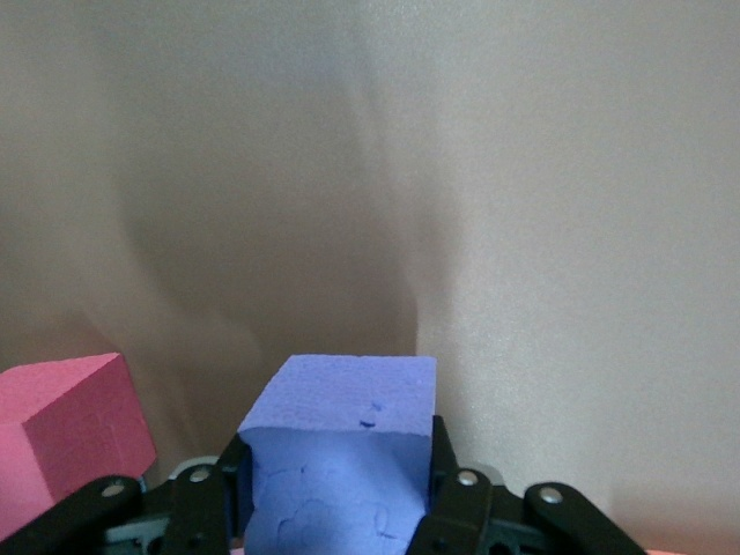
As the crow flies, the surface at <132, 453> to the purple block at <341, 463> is 0.14 metres.
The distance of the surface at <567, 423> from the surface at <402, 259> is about 0.11 metres.
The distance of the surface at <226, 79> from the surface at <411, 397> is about 0.14 metres.
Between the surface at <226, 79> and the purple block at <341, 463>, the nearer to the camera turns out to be the purple block at <341, 463>.
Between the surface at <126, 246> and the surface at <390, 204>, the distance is 0.12 metres.
